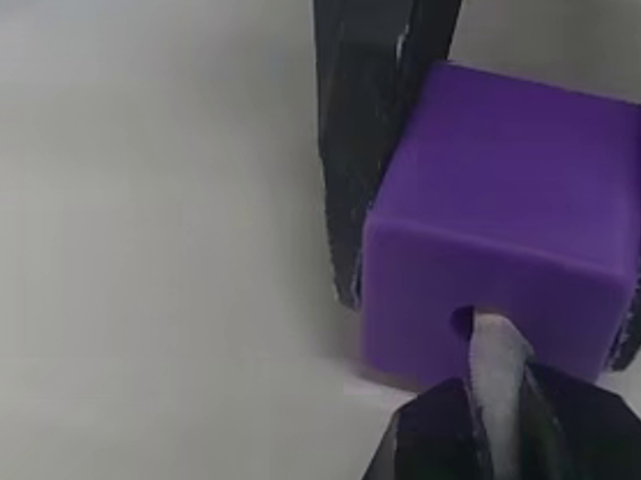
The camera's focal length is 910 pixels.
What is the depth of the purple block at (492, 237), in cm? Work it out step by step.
Physical span ≈ 2.9 cm
Endpoints: (370, 211), (638, 269)
Apparent span = √((638 - 370)² + (269 - 211)²) = 274 px
Depth = focal length × physical span / apparent span = 910 × 2.9 / 274 = 9.6 cm
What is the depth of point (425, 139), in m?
0.103
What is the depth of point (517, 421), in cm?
9.0
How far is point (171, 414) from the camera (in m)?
0.112
